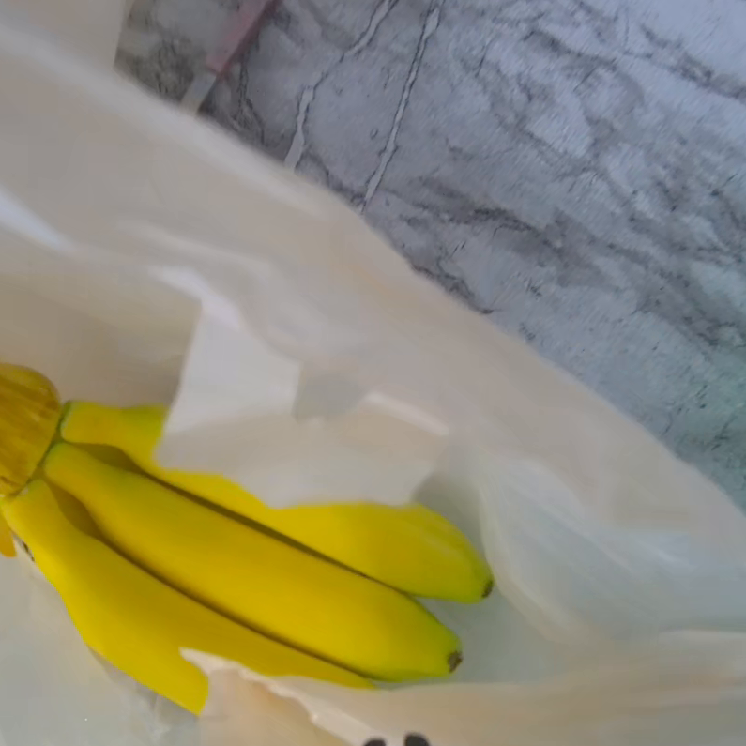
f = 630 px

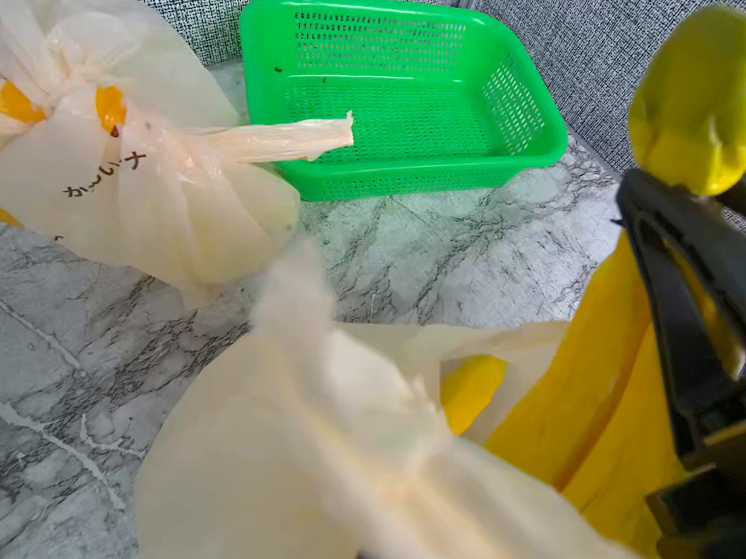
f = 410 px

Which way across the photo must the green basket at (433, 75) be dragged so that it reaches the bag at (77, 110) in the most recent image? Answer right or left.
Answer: Left
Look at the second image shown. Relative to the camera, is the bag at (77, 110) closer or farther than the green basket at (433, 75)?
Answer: Closer
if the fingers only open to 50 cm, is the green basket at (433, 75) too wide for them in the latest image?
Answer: No
